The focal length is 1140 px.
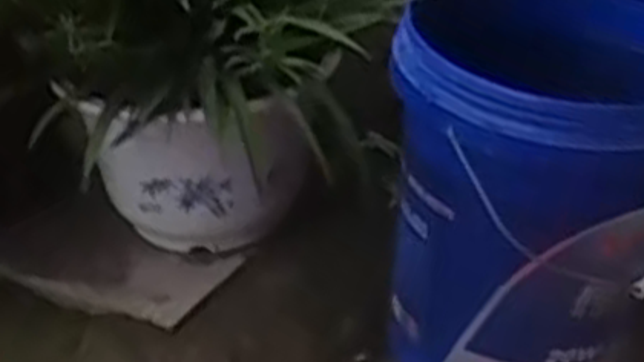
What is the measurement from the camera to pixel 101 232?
130.6 centimetres

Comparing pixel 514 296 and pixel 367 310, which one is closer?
pixel 514 296

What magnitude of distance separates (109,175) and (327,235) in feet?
0.79

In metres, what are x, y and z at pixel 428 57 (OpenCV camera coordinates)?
(0.091, -0.106, 0.979)

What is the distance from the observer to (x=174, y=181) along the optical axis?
1.23m

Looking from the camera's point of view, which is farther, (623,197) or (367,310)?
(367,310)

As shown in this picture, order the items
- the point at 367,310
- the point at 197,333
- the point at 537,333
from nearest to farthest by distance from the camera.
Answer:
1. the point at 537,333
2. the point at 197,333
3. the point at 367,310

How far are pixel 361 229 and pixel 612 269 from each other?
1.049 feet

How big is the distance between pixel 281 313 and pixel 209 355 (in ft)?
0.27

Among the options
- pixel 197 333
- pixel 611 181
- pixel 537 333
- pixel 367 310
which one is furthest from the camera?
pixel 367 310

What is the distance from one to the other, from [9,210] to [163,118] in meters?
0.25

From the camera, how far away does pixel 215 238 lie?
1290 mm

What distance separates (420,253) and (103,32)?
1.276ft

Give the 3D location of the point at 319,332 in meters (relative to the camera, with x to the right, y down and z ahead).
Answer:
(-0.002, 0.154, 1.164)

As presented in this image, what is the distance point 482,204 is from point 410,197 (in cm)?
12.2

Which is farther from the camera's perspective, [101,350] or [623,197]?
[101,350]

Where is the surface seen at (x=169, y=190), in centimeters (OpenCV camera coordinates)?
(-16.3, 1.1, 124.2)

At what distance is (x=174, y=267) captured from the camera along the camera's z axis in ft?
4.12

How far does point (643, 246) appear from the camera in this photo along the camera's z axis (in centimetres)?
98.7

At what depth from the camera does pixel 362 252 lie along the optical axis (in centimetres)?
124.5

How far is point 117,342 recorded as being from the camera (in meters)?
1.17

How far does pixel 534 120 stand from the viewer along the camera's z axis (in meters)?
0.92

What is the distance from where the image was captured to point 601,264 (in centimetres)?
98.0
